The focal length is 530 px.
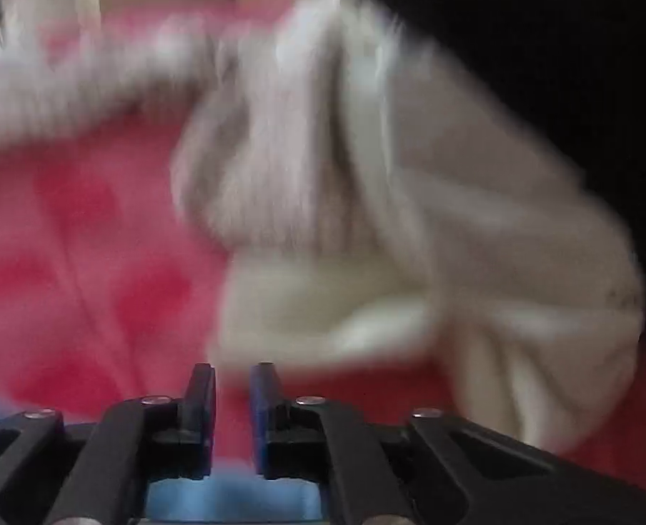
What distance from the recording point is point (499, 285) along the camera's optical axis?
20.2 centimetres

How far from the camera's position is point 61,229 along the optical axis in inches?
11.00

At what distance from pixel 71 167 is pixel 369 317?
22.8cm

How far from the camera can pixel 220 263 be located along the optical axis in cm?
26.8

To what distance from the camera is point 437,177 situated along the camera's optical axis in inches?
8.29

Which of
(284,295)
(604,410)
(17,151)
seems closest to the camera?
(604,410)

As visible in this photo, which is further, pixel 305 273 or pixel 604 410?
pixel 305 273

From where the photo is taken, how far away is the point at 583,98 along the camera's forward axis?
190 millimetres

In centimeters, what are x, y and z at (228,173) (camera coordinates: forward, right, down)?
(29.0, -5.2, -5.0)

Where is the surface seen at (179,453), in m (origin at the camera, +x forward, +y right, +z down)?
(0.084, -0.024, 0.033)

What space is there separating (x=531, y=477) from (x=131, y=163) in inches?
12.54

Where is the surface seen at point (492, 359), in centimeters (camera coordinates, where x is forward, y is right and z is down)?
(20.8, 7.0, 3.9)

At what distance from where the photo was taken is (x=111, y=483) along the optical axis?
2.49 inches

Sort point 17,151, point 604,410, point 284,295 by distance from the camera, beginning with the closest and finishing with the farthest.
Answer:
point 604,410, point 284,295, point 17,151

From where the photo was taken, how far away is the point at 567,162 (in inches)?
7.77

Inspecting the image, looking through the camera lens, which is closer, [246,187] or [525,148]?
[525,148]

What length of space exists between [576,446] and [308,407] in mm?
169

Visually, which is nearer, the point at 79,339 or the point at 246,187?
the point at 79,339

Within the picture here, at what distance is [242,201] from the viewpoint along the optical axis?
0.908ft

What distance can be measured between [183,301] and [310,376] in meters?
0.077

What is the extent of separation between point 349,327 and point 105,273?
131 millimetres

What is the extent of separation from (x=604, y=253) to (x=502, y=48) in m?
0.091

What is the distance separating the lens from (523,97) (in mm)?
196
